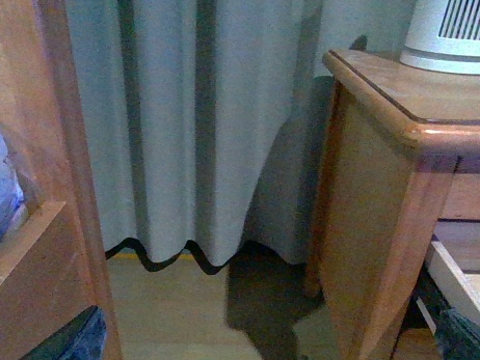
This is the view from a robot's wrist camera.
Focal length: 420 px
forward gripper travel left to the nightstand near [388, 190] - 306 mm
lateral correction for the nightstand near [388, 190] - right
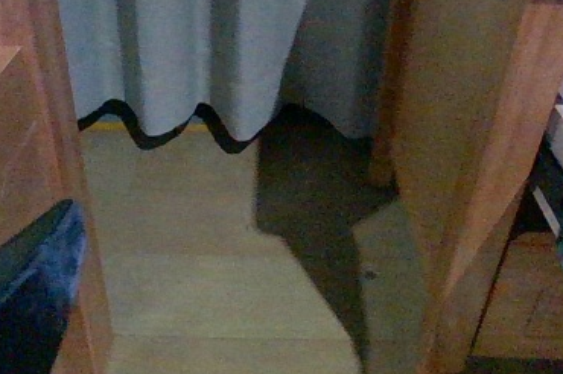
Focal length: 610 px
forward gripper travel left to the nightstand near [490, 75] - 289 mm
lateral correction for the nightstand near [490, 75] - right
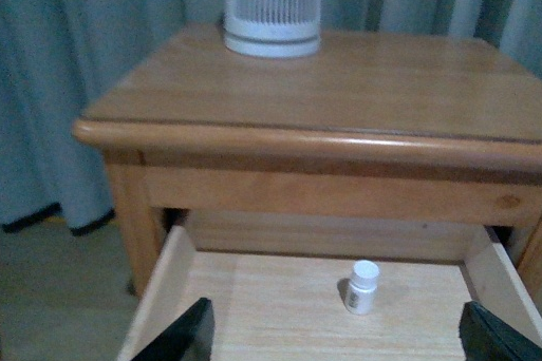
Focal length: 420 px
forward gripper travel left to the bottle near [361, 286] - 249 mm
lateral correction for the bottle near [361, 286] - right
